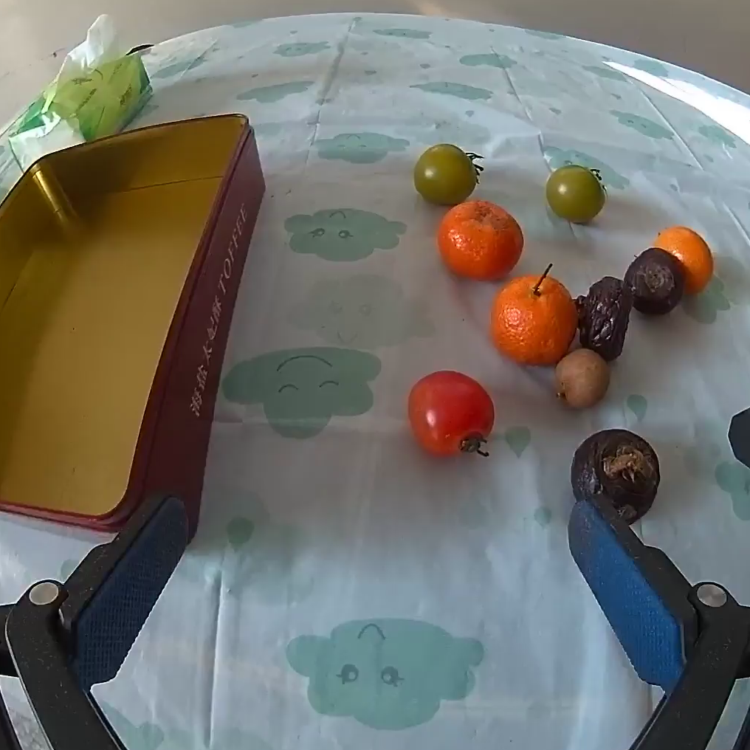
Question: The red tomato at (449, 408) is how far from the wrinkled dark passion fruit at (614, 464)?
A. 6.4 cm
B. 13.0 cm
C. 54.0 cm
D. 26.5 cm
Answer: A

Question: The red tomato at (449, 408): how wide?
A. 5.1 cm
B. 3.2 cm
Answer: B

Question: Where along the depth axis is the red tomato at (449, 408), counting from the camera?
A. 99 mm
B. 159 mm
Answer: B

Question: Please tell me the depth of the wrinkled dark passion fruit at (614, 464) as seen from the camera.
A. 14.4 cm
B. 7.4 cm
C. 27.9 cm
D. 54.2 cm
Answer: A

